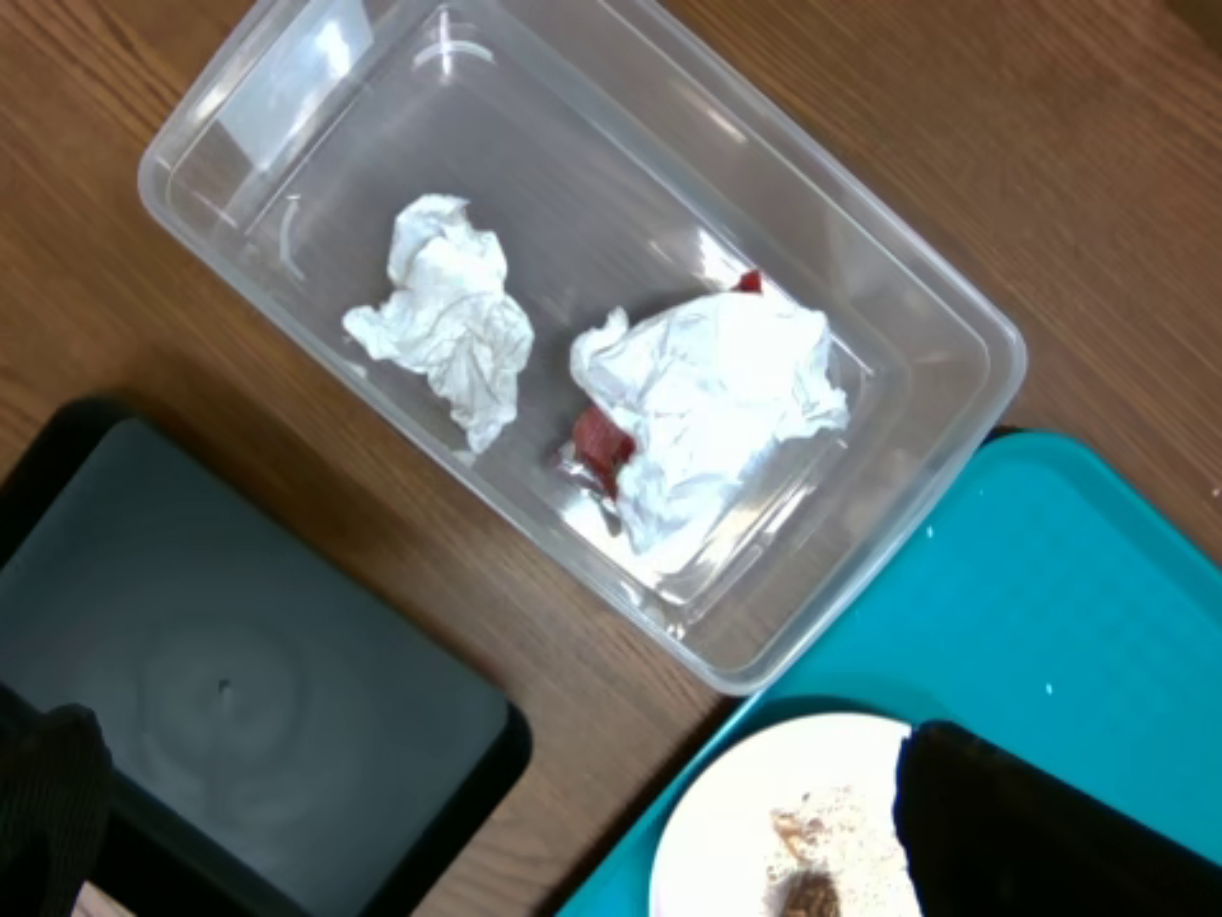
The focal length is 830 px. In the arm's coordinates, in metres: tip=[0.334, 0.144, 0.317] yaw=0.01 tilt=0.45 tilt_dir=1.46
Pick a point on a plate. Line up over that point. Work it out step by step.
Plate: at (823, 752)
Spot straight below the gripper: (468, 520)
Gap right in the image ≈ 0.180 m
Gap up in the image ≈ -0.116 m
Image right, in the arm's axes = (cos(yaw), sin(yaw)) = (cos(0.01), sin(0.01)) = (1.000, 0.010)
Image up, in the arm's axes = (-sin(yaw), cos(yaw)) = (-0.010, 1.000)
Move = gap right × image right + gap up × image up = 0.180 × (1.000, 0.010) + (-0.116) × (-0.010, 1.000) = (0.181, -0.114) m
Goal = tip + move = (0.334, 0.144) + (0.181, -0.114) = (0.515, 0.030) m
Length of the move = √(0.181² + (-0.114)²) = 0.214 m
Lined up before moving (within 0.02 m)? 0.214 ≥ 0.02, so no
